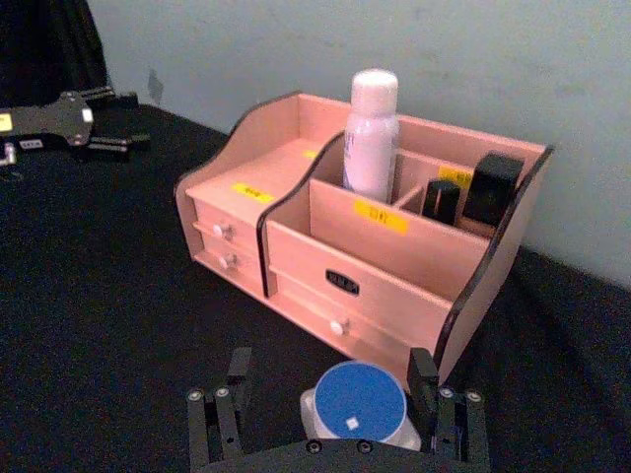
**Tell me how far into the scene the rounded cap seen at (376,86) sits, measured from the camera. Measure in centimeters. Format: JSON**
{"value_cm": 28.5}

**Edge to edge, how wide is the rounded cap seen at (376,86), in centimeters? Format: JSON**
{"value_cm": 3.3}

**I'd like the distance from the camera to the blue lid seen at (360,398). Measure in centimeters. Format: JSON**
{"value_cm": 22.6}

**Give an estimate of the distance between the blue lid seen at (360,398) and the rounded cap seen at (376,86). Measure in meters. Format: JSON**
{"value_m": 0.215}

